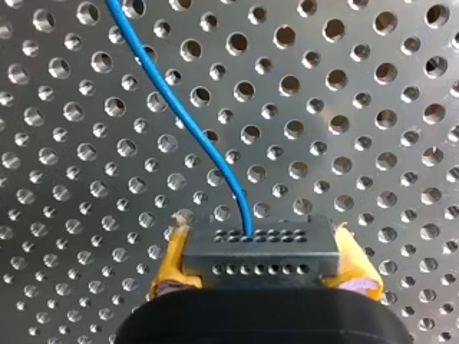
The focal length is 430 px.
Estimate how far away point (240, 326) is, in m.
0.08
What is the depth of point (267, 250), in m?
0.11
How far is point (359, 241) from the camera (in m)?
0.22
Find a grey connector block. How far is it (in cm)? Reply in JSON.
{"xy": [281, 258], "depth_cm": 11.1}
